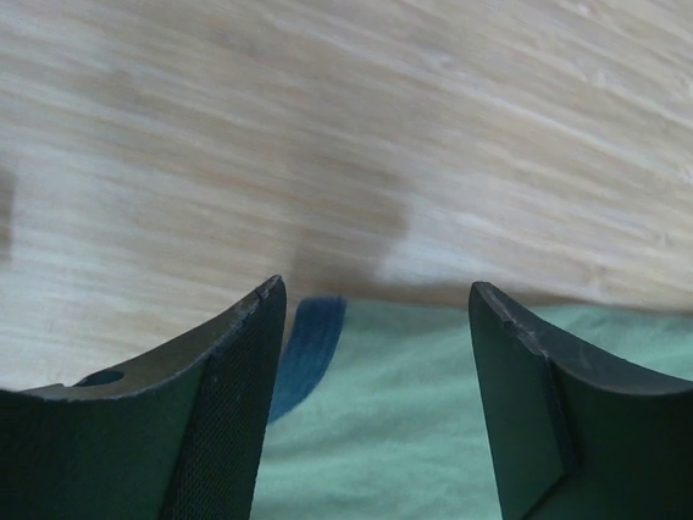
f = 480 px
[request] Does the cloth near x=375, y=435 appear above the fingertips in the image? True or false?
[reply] False
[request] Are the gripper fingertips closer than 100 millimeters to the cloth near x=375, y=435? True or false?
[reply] True
